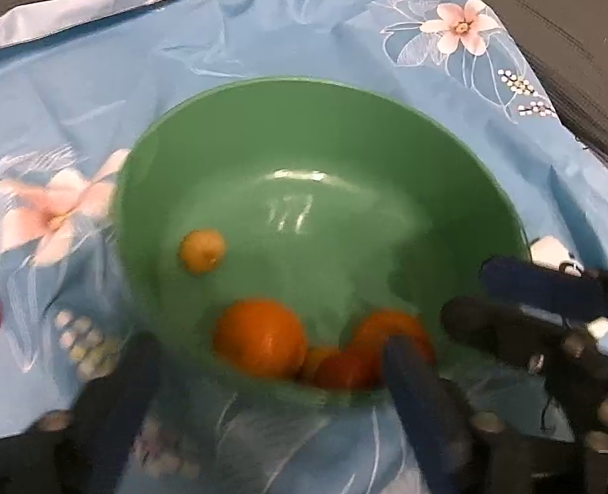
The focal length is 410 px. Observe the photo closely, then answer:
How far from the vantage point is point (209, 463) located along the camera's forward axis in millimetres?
170

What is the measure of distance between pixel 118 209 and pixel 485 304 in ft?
0.487

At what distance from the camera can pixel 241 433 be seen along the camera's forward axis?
0.184 meters

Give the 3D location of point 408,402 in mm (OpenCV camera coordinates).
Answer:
(25, 36, 88)

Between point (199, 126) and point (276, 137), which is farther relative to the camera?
point (276, 137)

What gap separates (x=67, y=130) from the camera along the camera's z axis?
0.286 metres

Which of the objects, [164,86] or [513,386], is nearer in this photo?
[513,386]

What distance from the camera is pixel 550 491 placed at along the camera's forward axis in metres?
0.061

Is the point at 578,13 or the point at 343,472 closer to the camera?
the point at 343,472

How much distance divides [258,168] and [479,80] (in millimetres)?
377

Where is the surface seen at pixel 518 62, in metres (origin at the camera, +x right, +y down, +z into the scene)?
(0.295, -0.244, 0.453)

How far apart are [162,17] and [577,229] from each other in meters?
0.530

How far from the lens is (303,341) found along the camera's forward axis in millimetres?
190

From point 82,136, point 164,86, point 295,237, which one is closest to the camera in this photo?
point 295,237

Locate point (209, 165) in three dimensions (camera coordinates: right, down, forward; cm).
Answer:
(-5.9, -5.1, 24.7)

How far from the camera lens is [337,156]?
11.10 inches

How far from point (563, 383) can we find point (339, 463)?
0.126m

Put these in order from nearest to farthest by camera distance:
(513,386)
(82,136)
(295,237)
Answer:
1. (513,386)
2. (295,237)
3. (82,136)

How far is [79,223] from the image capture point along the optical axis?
0.650ft

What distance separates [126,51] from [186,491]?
1.394 feet

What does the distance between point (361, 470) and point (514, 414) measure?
0.096 meters

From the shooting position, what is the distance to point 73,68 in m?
0.352

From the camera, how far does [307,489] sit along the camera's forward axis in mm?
171
